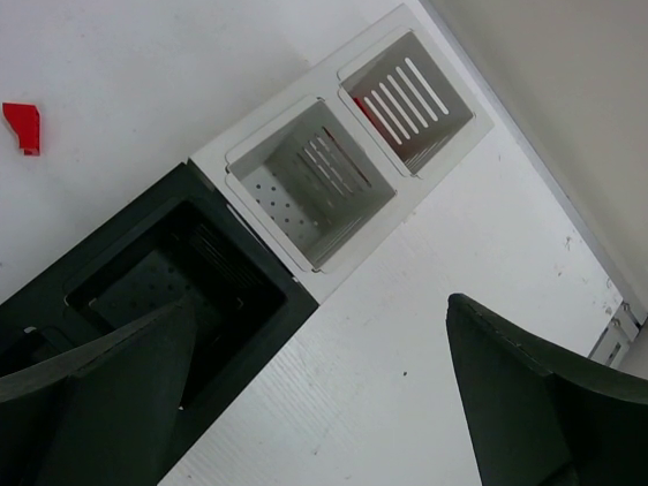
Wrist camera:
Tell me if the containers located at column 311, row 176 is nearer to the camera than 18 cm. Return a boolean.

false

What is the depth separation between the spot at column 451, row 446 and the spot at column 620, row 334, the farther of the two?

13.6 cm

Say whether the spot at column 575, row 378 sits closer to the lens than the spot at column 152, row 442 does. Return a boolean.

true

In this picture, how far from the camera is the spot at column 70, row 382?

8.2 cm

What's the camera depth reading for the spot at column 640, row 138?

45.1 cm

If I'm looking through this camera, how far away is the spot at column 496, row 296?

46.8 cm

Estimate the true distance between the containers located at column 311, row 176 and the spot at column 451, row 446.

28.4 cm

